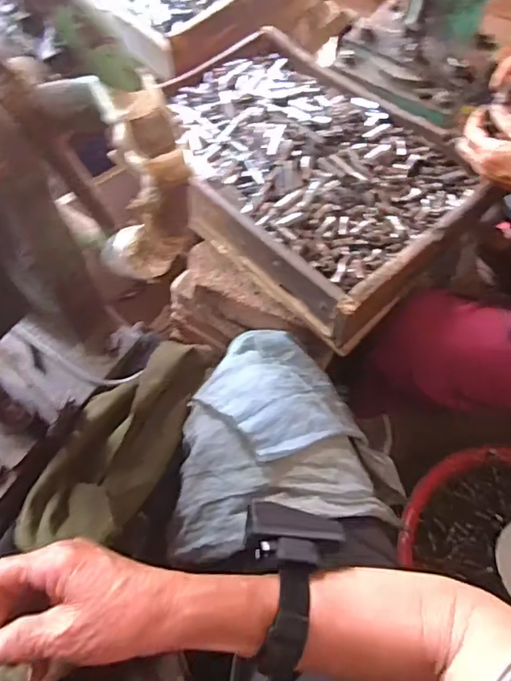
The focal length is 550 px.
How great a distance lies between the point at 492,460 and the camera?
2.918ft

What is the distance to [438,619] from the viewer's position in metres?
0.40

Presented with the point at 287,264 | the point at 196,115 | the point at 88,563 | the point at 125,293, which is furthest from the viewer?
the point at 125,293

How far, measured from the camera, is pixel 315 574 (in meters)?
0.41

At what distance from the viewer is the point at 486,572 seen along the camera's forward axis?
817 mm

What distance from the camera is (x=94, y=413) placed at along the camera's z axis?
58.6cm

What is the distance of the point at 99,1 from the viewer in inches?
36.33

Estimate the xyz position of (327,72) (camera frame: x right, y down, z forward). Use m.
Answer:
(0.111, -0.413, 0.786)

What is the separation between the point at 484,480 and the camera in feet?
2.90

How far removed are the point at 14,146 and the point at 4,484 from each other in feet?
1.09

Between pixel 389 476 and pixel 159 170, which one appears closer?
pixel 159 170

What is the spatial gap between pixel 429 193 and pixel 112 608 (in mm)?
577

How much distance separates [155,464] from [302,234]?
0.995 feet

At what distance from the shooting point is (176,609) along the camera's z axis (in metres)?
0.37

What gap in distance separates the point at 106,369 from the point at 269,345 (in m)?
0.20

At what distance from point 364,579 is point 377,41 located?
765mm

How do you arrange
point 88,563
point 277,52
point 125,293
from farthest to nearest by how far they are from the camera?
point 125,293 > point 277,52 > point 88,563

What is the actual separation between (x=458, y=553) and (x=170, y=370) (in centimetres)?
52.8

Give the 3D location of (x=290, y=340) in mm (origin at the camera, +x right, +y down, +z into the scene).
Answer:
(43, -5, 696)

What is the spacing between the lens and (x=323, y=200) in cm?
65.7

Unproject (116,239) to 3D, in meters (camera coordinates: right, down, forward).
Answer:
(-0.135, -0.100, 0.523)

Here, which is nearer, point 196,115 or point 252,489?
point 252,489

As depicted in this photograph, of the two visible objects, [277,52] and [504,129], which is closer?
[504,129]
